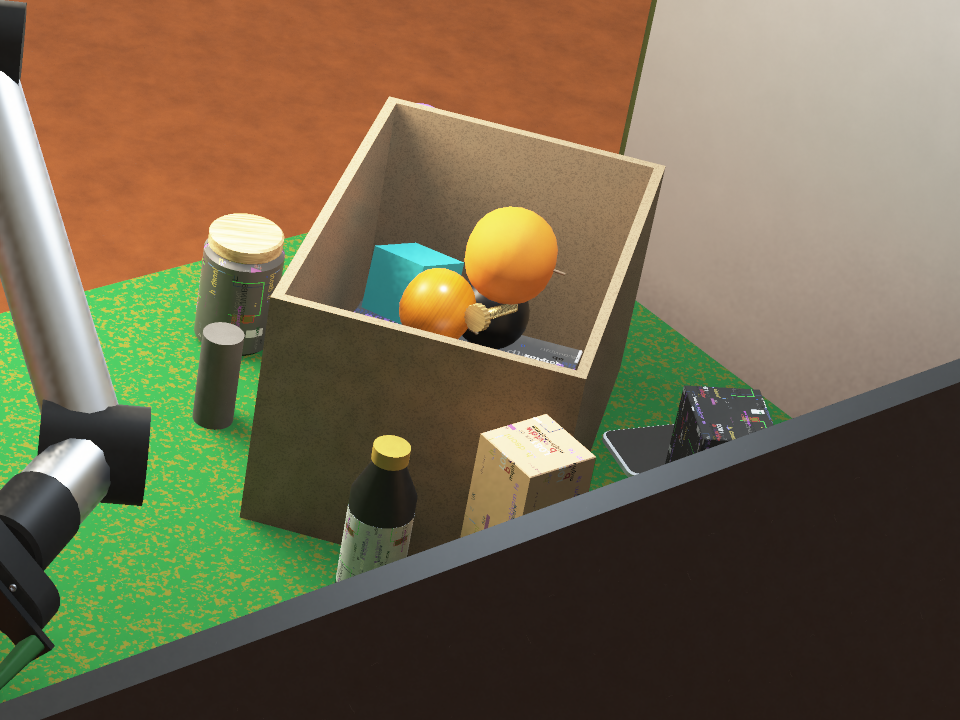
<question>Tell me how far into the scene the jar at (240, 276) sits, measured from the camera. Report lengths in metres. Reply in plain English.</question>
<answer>The jar at (240, 276) sits 2.46 m from the camera.</answer>
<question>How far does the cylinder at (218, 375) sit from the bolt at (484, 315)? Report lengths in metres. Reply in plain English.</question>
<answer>The real-world distance between the bolt at (484, 315) and the cylinder at (218, 375) is approximately 0.24 m.</answer>
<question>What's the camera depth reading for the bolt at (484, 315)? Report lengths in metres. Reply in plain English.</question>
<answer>The camera sees the bolt at (484, 315) at a depth of 2.33 m.</answer>
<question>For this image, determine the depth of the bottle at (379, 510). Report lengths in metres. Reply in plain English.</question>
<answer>Relative to the camera, the bottle at (379, 510) sits at a depth of 2.16 m.</answer>
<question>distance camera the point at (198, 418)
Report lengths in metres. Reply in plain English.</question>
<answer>The depth of the point at (198, 418) is 2.41 m.</answer>
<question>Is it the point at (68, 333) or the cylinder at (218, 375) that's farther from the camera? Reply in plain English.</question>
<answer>Between the point at (68, 333) and the cylinder at (218, 375), the object deeper in the scene is the cylinder at (218, 375).</answer>
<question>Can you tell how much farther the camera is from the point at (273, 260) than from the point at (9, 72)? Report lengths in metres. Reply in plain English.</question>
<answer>The extra depth of the point at (273, 260) over the point at (9, 72) is 0.59 m.</answer>
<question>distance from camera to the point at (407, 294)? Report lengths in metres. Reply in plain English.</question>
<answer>The distance between the camera and the point at (407, 294) comes out to 2.35 m.</answer>
